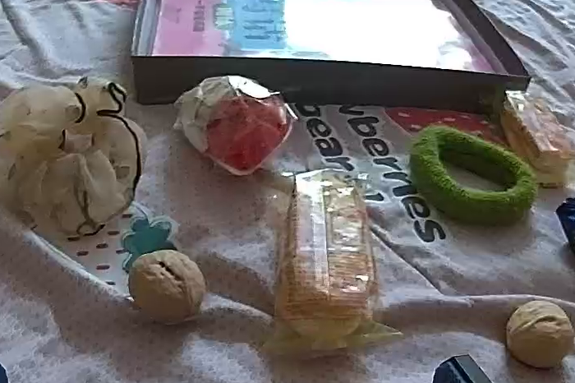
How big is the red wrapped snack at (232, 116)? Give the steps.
True span ~ 5.2 cm
Endpoints: (204, 156), (258, 83)
Span in pixels = sqrt((258 - 204)**2 + (156 - 83)**2) = 91 px
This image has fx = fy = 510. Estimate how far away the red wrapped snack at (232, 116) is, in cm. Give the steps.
Distance from the camera = focal length * true span / span in pixels = 510 * 5.2 / 91 = 29.1 cm
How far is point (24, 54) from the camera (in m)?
0.366
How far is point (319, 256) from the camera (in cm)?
21.9
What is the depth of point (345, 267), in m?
0.216
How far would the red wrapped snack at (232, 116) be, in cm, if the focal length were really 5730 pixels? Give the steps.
Distance from the camera = focal length * true span / span in pixels = 5730 * 5.2 / 91 = 327.4 cm
